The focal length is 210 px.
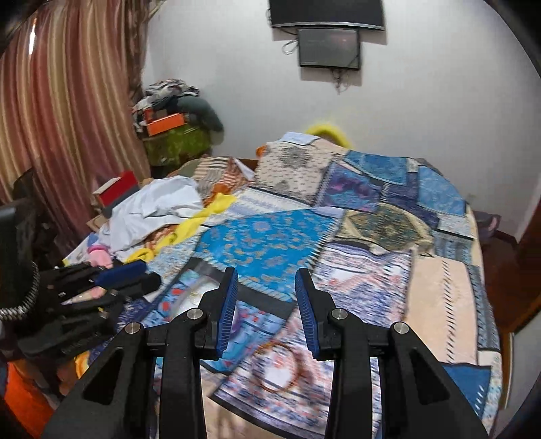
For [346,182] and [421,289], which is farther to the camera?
[346,182]

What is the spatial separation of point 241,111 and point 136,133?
91.9 cm

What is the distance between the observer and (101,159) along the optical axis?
4.280ft

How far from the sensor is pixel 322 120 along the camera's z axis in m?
1.290

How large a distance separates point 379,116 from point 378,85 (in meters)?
0.219

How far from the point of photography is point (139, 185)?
3.658 ft

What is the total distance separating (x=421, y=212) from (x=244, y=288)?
535 millimetres

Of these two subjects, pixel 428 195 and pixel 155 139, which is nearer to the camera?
pixel 428 195

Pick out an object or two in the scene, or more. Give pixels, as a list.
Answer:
- orange bangle [279,366]

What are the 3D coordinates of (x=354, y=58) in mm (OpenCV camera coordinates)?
(537, -984, 863)

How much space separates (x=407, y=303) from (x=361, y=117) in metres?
1.314

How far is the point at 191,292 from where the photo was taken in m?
0.296

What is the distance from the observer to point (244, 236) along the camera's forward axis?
1.311ft

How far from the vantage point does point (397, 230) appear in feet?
1.360

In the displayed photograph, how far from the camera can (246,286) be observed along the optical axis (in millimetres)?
330

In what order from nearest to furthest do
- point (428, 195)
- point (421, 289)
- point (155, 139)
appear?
1. point (421, 289)
2. point (428, 195)
3. point (155, 139)

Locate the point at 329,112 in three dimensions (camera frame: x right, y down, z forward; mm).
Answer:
(448, -759, 1232)

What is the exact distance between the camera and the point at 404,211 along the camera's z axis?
1.462ft
